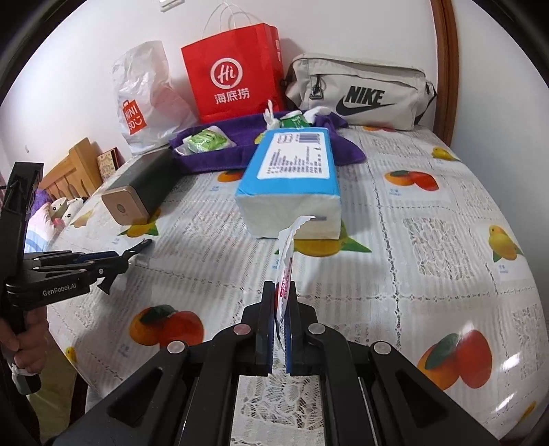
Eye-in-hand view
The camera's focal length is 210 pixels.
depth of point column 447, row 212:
20.0 centimeters.
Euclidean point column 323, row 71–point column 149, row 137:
48.6 centimeters.
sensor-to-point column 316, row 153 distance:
20.5 centimeters.
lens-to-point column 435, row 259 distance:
16.0 centimeters.
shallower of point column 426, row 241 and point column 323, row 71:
Point column 426, row 241.
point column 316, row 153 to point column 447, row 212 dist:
17.9 centimeters.
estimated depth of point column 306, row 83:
41.1 centimeters.
